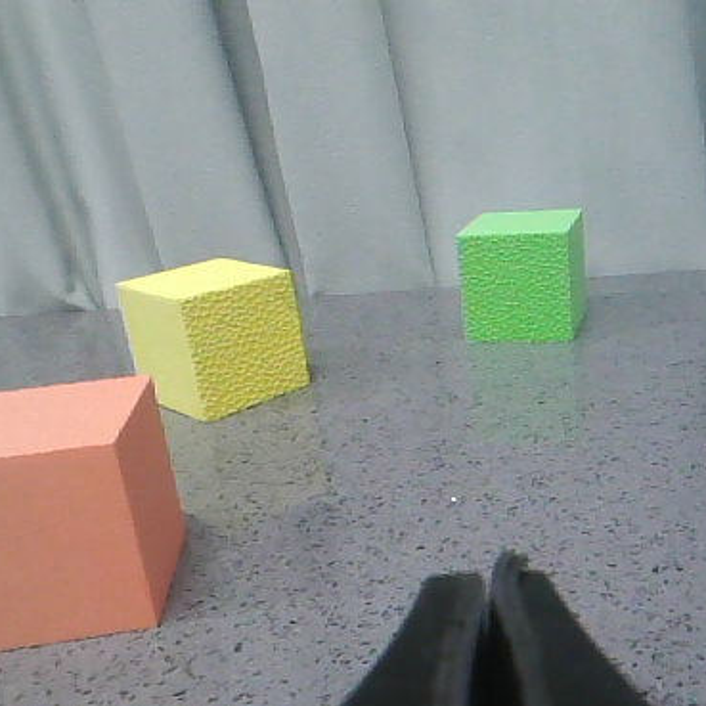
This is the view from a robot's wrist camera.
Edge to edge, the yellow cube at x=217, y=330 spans 8.3 cm.
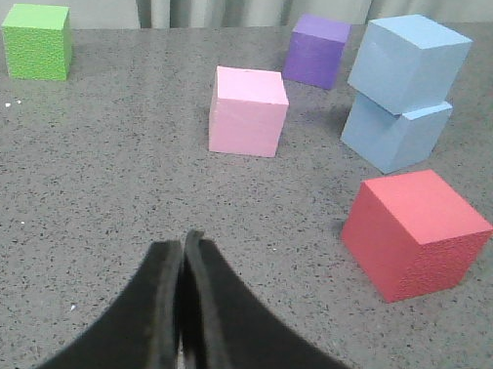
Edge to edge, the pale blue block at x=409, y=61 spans 8.4 cm.
